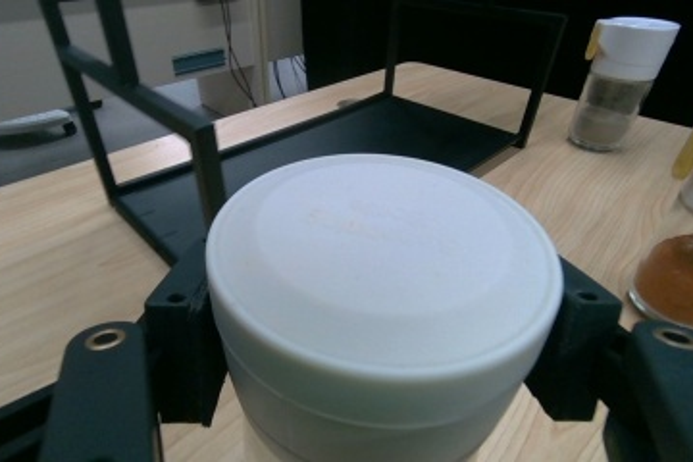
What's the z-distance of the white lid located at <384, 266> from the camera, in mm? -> 68
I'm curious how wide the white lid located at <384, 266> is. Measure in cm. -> 5.6
